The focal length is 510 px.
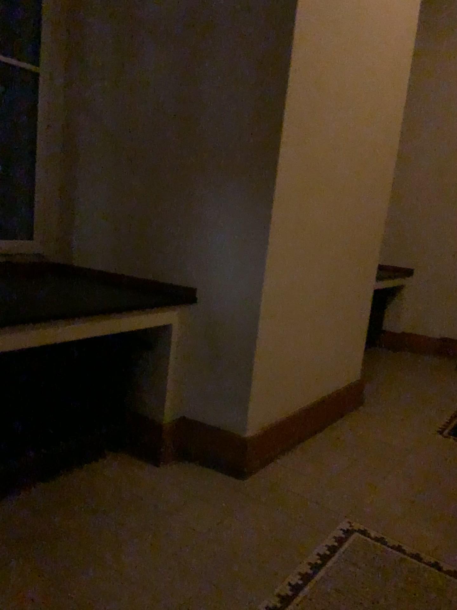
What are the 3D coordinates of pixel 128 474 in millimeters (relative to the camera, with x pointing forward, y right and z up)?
(2555, -501, -887)

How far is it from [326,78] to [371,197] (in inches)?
44.0

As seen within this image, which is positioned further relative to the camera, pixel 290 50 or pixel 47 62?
pixel 47 62

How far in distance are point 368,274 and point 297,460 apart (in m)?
1.59

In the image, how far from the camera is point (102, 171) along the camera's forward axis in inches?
115

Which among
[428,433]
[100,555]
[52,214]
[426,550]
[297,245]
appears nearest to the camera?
[100,555]

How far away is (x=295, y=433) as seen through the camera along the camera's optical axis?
3.12m

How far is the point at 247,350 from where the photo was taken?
8.61 feet

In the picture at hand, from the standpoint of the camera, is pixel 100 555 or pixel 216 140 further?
pixel 216 140

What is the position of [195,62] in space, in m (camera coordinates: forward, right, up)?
(2.58, -0.17, 1.21)

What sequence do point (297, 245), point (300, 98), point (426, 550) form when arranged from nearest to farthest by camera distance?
point (426, 550) → point (300, 98) → point (297, 245)

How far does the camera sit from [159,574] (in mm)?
1899

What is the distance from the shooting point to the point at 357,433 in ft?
11.1

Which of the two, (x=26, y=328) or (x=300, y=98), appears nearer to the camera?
(x=26, y=328)

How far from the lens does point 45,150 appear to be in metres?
2.96

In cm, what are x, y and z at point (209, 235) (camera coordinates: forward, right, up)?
(265, -10, 33)

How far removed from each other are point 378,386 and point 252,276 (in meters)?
2.39

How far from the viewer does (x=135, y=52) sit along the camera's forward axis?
8.98 feet

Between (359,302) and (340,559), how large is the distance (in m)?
1.96

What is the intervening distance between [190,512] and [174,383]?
2.24 ft

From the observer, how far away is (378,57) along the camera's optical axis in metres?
3.21

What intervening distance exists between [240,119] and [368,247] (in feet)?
5.43

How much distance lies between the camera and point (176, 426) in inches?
109
